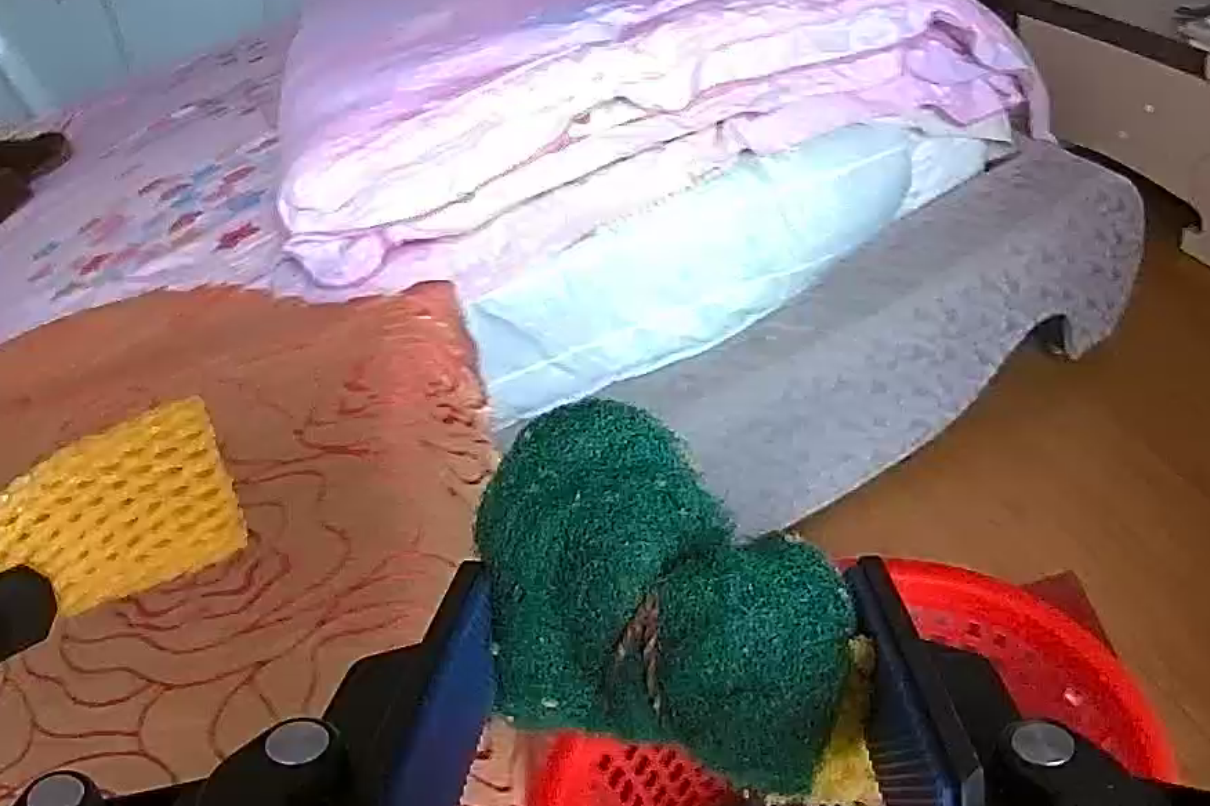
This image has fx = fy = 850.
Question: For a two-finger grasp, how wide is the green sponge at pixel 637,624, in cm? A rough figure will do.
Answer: ~5 cm

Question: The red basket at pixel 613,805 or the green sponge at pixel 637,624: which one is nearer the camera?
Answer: the green sponge

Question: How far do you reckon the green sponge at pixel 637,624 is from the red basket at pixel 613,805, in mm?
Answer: ~212 mm

